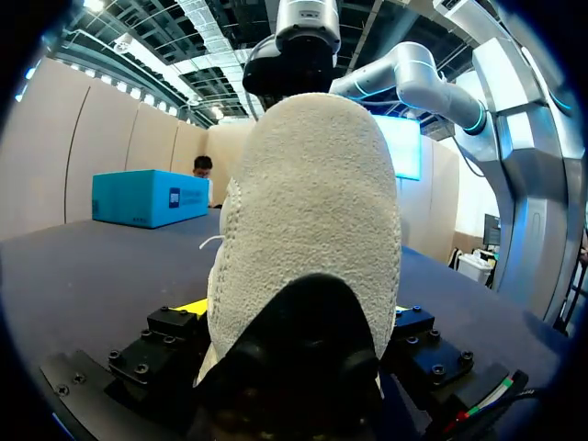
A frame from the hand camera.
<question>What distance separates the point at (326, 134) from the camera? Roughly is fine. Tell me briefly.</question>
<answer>In this image, the depth of the point at (326, 134) is roughly 6 centimeters.</answer>
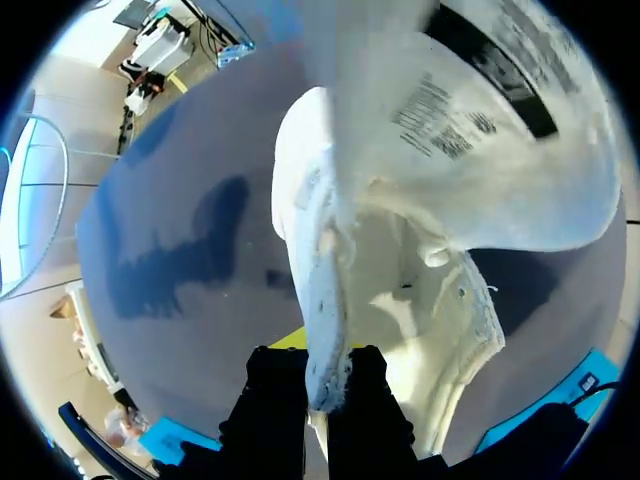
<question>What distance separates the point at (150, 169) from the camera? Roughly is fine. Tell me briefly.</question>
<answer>In this image, the depth of the point at (150, 169) is roughly 23 centimeters.</answer>
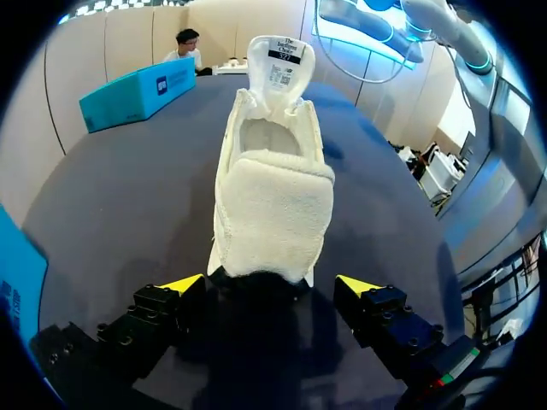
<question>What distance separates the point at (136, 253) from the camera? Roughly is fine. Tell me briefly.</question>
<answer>In this image, the depth of the point at (136, 253) is roughly 15 centimeters.</answer>
